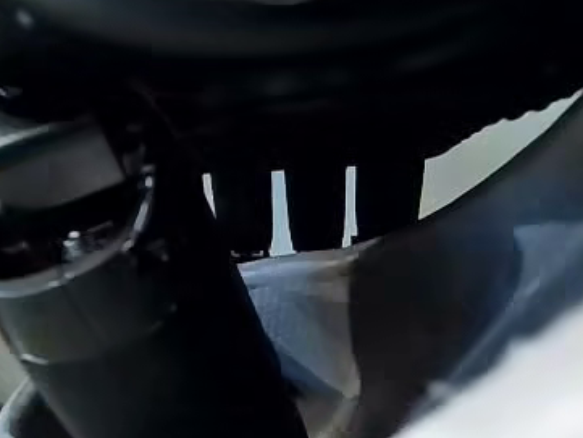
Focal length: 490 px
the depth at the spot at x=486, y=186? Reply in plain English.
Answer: Depth: 88 mm.
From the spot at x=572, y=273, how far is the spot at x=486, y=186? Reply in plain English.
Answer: They're about 25 mm apart.
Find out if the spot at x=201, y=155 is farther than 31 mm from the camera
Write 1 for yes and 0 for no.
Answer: 1
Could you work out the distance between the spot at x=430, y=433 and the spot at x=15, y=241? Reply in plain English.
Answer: I get 56 mm.
